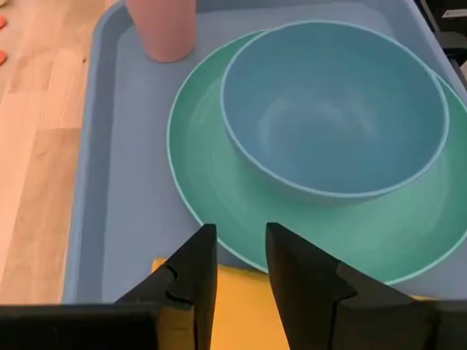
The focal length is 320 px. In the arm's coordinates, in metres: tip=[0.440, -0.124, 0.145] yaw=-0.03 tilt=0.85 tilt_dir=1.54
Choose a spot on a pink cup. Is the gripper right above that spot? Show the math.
Pink cup: at (163, 17)
Going straight down, the gripper lands at: (223, 293)
Gap right in the image ≈ -0.053 m
Gap up in the image ≈ 0.242 m
Image right, in the arm's axes = (cos(yaw), sin(yaw)) = (cos(-0.03), sin(-0.03)) = (1.000, -0.030)
Image up, in the arm's axes = (-sin(yaw), cos(yaw)) = (0.030, 1.000)
Move = gap right · image right + gap up · image up = -0.053 · (1.000, -0.030) + 0.242 · (0.030, 1.000) = (-0.046, 0.244) m
Target = tip + move = (0.440, -0.124) + (-0.046, 0.244) = (0.394, 0.120) m
Distance to move = √((-0.046)² + 0.244²) = 0.248 m
Lined up (within 0.02 m)? 0.248 ≥ 0.02, so no
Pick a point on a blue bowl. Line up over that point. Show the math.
Blue bowl: at (335, 108)
Going straight down, the gripper lands at: (223, 293)
Gap right in the image ≈ 0.101 m
Gap up in the image ≈ 0.151 m
Image right, in the arm's axes = (cos(yaw), sin(yaw)) = (cos(-0.03), sin(-0.03)) = (1.000, -0.030)
Image up, in the arm's axes = (-sin(yaw), cos(yaw)) = (0.030, 1.000)
Move = gap right · image right + gap up · image up = 0.101 · (1.000, -0.030) + 0.151 · (0.030, 1.000) = (0.106, 0.148) m
Target = tip + move = (0.440, -0.124) + (0.106, 0.148) = (0.546, 0.024) m
Distance to move = √(0.106² + 0.148²) = 0.182 m
Lined up before the move (within 0.02 m)? 0.182 ≥ 0.02, so no
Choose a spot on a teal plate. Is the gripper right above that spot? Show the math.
Teal plate: at (393, 233)
Going straight down, the gripper lands at: (223, 293)
Gap right in the image ≈ 0.135 m
Gap up in the image ≈ 0.045 m
Image right, in the arm's axes = (cos(yaw), sin(yaw)) = (cos(-0.03), sin(-0.03)) = (1.000, -0.030)
Image up, in the arm's axes = (-sin(yaw), cos(yaw)) = (0.030, 1.000)
Move = gap right · image right + gap up · image up = 0.135 · (1.000, -0.030) + 0.045 · (0.030, 1.000) = (0.136, 0.041) m
Target = tip + move = (0.440, -0.124) + (0.136, 0.041) = (0.576, -0.083) m
Distance to move = √(0.136² + 0.041²) = 0.142 m
Lined up (within 0.02 m)? 0.142 ≥ 0.02, so no
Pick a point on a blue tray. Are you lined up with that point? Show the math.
Blue tray: at (133, 223)
Going straight down, the gripper lands at: (223, 293)
Gap right in the image ≈ -0.073 m
Gap up in the image ≈ 0.058 m
Image right, in the arm's axes = (cos(yaw), sin(yaw)) = (cos(-0.03), sin(-0.03)) = (1.000, -0.030)
Image up, in the arm's axes = (-sin(yaw), cos(yaw)) = (0.030, 1.000)
Move = gap right · image right + gap up · image up = -0.073 · (1.000, -0.030) + 0.058 · (0.030, 1.000) = (-0.071, 0.060) m
Target = tip + move = (0.440, -0.124) + (-0.071, 0.060) = (0.369, -0.064) m
Distance to move = √((-0.071)² + 0.060²) = 0.093 m
Lined up (within 0.02 m)? 0.093 ≥ 0.02, so no
